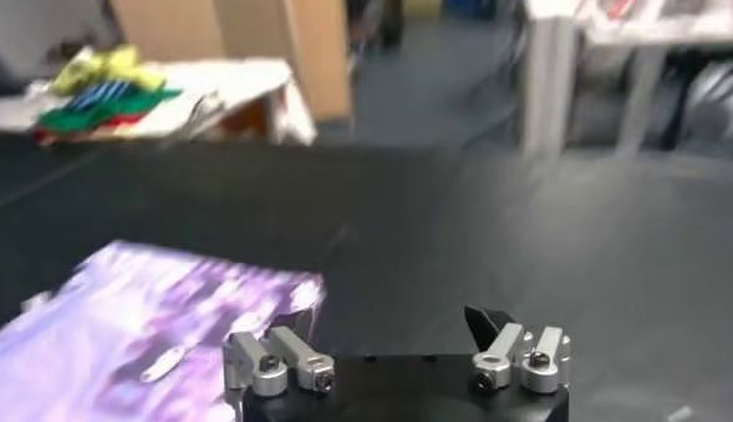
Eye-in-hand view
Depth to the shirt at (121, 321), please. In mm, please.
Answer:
~351 millimeters.
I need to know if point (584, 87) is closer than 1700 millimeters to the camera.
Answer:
No.
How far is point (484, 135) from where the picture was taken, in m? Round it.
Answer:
~2.58 meters.
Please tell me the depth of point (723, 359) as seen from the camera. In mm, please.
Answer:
~293 millimeters.
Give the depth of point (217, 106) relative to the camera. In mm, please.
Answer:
~1046 millimeters.
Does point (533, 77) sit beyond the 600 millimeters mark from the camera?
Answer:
Yes.
